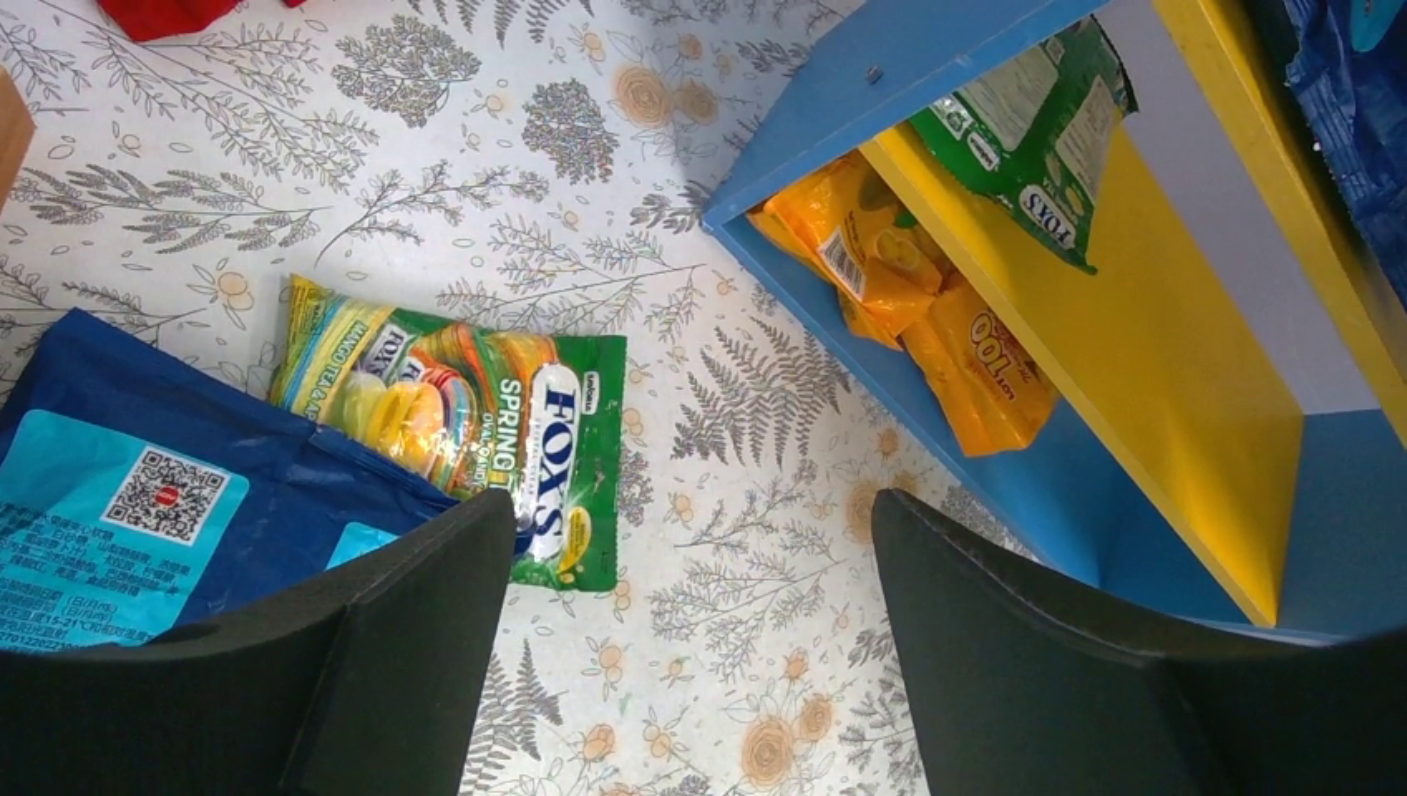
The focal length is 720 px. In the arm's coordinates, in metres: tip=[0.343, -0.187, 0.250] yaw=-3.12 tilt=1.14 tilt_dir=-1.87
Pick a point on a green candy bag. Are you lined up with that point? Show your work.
Green candy bag: pixel (485, 407)
Spot straight below the gripper: (427, 512)
Offset right in the picture ~ 0.016 m
Offset up in the picture ~ 0.049 m
Picture right, in the arm's axes = (cos(yaw), sin(yaw)) = (cos(-3.12), sin(-3.12)) = (-1.000, -0.022)
Picture up, in the arm's axes = (-sin(yaw), cos(yaw)) = (0.022, -1.000)
Move = offset right * picture right + offset up * picture up = 0.016 * (-1.000, -0.022) + 0.049 * (0.022, -1.000) = (-0.015, -0.049) m
Goal = tip + move = (0.343, -0.187) + (-0.015, -0.049) = (0.328, -0.236) m
Distance to move = sqrt((-0.015)**2 + (-0.049)**2) = 0.051 m
Lined up (within 0.02 m)? 0.051 >= 0.02, so no
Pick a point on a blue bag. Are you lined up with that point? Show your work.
Blue bag: pixel (188, 498)
Spot straight below the gripper: (427, 512)
Offset right in the picture ~ -0.094 m
Offset up in the picture ~ 0.003 m
Picture right, in the arm's axes = (cos(yaw), sin(yaw)) = (cos(-3.12), sin(-3.12)) = (-1.000, -0.022)
Picture up, in the arm's axes = (-sin(yaw), cos(yaw)) = (0.022, -1.000)
Move = offset right * picture right + offset up * picture up = -0.094 * (-1.000, -0.022) + 0.003 * (0.022, -1.000) = (0.094, -0.001) m
Goal = tip + move = (0.343, -0.187) + (0.094, -0.001) = (0.437, -0.188) m
Distance to move = sqrt(0.094**2 + (-0.001)**2) = 0.094 m
Lined up (within 0.02 m)? 0.094 >= 0.02, so no
